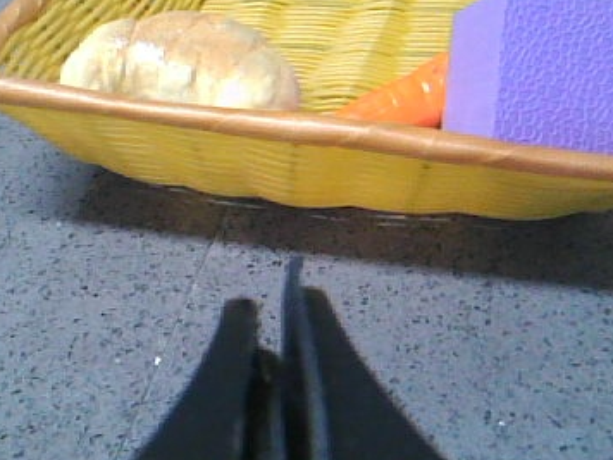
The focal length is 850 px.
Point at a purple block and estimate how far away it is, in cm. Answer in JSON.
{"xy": [560, 69], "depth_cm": 29.1}
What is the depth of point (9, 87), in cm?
30.1
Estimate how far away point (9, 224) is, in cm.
35.5
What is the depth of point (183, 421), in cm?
8.2
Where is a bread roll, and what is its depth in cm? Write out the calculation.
Location: (195, 57)
Edges: (79, 46), (291, 67)
Apparent span = √((291 − 79)² + (67 − 46)²) = 213 px
True span ≈ 8.8 cm
Distance from the camera = focal length × true span ÷ apparent span = 850 × 8.8 ÷ 213 = 35.1 cm
